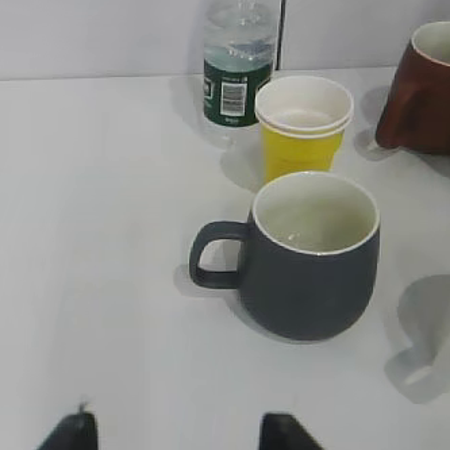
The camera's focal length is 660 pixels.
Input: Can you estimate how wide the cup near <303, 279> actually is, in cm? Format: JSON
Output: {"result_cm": 9}
